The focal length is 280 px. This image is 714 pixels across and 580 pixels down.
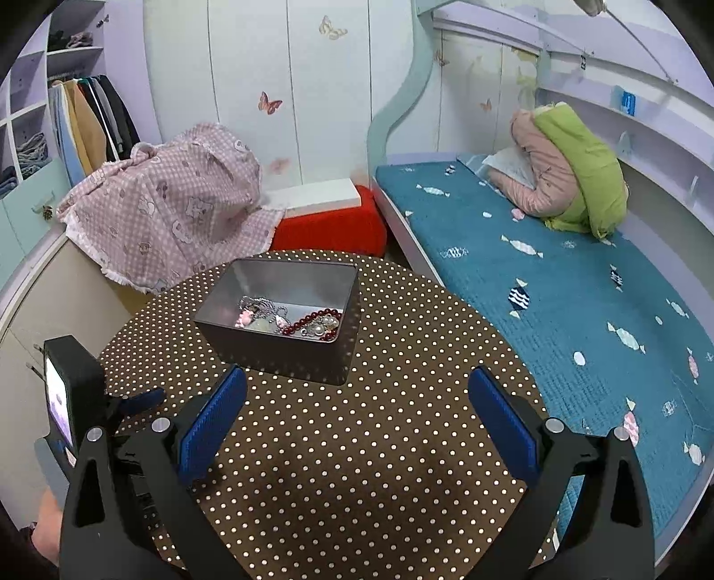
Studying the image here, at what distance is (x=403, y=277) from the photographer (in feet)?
1.139

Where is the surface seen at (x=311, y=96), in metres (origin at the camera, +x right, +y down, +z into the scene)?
(-0.229, -0.972, 1.120)

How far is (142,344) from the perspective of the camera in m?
0.283

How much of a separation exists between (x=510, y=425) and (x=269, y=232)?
1240 millimetres

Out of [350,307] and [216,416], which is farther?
[350,307]

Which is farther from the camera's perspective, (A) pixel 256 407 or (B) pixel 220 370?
(B) pixel 220 370

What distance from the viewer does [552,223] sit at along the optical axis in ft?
3.078

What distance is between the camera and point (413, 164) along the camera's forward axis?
141.6 cm

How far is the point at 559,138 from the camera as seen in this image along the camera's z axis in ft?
2.581

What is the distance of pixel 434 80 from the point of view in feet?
3.685

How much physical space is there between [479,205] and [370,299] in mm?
991

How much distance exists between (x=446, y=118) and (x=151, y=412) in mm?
1703

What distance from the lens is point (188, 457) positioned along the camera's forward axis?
0.187 feet

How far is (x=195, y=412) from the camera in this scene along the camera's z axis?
73 mm

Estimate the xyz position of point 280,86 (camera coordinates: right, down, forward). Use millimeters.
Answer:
(-376, -1009, 1049)

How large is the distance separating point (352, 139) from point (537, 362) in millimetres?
1335

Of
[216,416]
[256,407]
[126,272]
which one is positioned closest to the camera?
[216,416]

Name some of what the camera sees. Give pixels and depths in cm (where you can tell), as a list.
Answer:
- tin (281,353): 22.1 cm
- silver bead chain (259,308)
